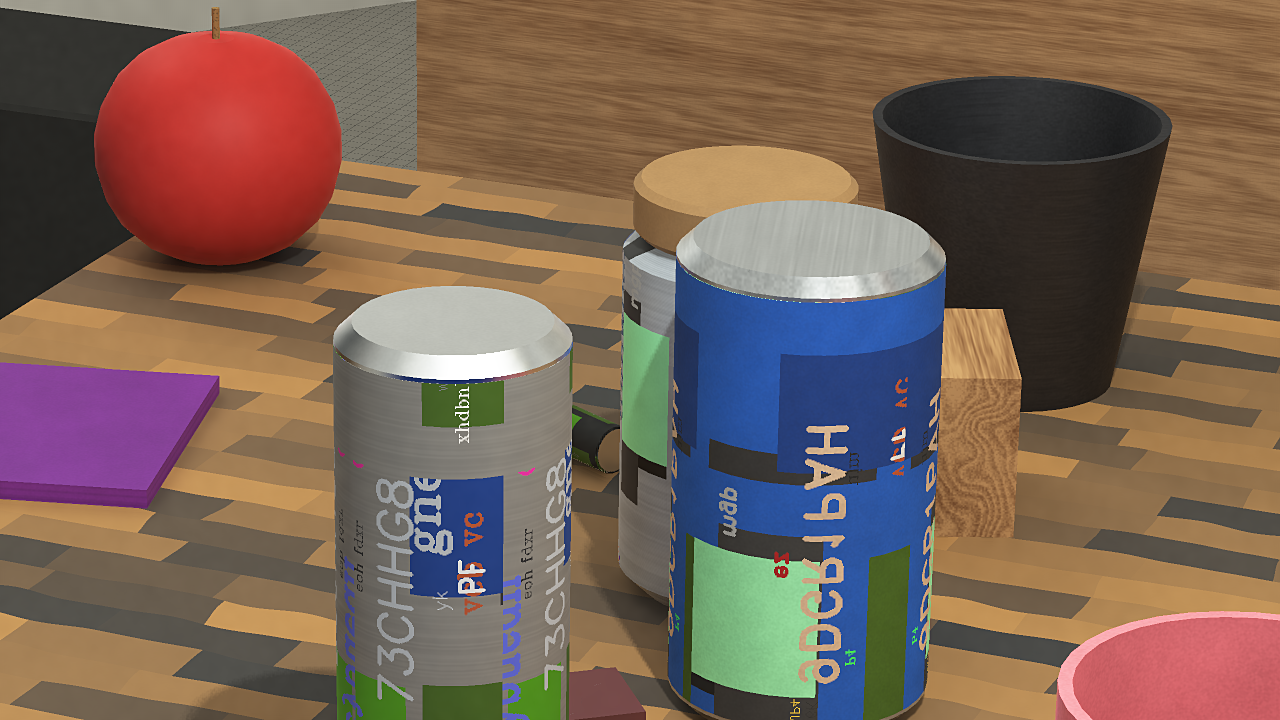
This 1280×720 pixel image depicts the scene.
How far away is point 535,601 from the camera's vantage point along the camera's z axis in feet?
2.942

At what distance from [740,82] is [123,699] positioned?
1.895 ft

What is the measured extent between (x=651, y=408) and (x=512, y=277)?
0.274m

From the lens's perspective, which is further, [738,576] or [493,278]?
[493,278]

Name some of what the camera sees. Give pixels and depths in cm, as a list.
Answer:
- can [804, 462]: 97.2 cm

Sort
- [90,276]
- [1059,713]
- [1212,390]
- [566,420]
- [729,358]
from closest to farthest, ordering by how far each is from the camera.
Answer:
[1059,713] → [566,420] → [729,358] → [1212,390] → [90,276]

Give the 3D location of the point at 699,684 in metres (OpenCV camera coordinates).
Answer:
(0.015, 0.081, 1.006)

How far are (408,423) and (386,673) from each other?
0.061m

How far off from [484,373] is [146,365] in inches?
15.26

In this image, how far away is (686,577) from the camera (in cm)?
100.1

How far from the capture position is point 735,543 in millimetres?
985

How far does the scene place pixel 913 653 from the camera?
1007 millimetres

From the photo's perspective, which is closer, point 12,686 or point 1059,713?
point 1059,713

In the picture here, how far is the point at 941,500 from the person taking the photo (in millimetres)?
1121

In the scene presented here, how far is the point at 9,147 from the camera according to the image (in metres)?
2.980

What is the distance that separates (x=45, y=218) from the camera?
2.988m

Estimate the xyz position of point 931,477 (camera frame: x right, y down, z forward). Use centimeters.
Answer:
(7.2, 2.9, 99.7)

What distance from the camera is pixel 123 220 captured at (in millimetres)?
1313
